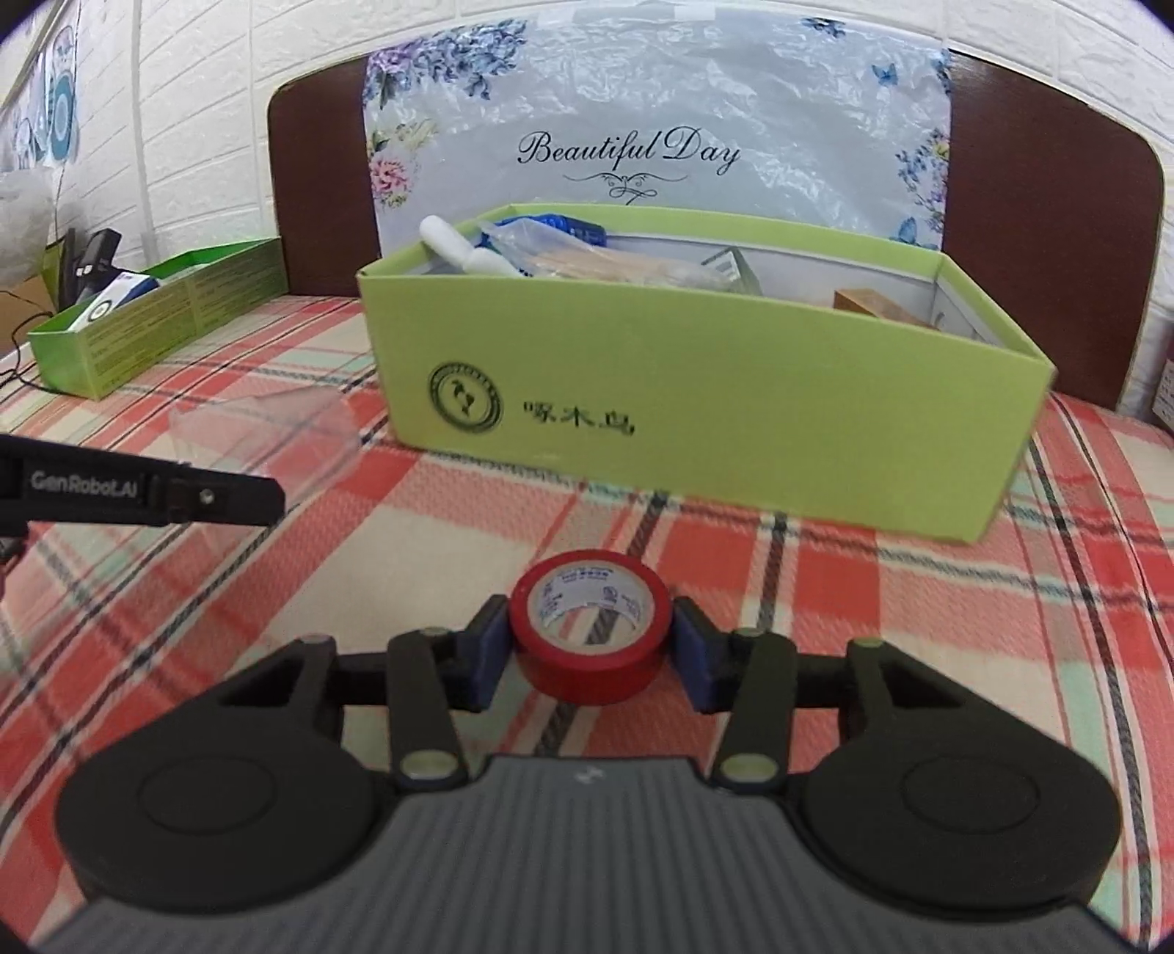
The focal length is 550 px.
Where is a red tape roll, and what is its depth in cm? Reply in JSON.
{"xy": [585, 674], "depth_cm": 11.2}
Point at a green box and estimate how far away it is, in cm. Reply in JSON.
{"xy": [805, 409], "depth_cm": 17.9}
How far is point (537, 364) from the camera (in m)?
0.20
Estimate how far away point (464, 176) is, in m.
0.40
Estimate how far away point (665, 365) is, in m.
0.19
